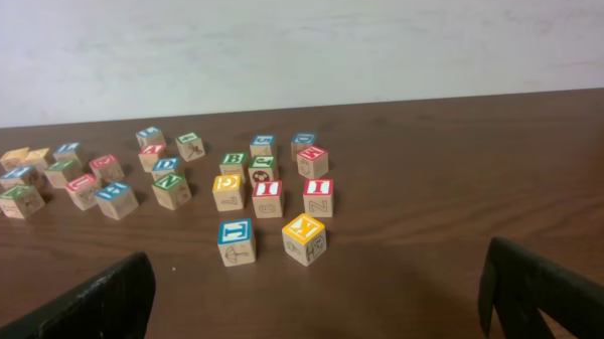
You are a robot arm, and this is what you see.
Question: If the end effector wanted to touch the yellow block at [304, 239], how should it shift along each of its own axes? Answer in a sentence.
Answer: The hand-frame displacement from the fingertips to the yellow block at [304, 239] is 0.7 centimeters to the left, 11.8 centimeters down and 16.3 centimeters forward.

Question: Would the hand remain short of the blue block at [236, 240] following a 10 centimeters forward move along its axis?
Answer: Yep.

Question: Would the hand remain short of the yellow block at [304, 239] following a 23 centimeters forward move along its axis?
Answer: Nope.

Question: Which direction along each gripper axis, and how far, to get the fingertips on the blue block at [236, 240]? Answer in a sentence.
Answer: The TCP reaches the blue block at [236, 240] after a tool-frame translation of 6.9 centimeters to the left, 12.2 centimeters down and 16.6 centimeters forward.

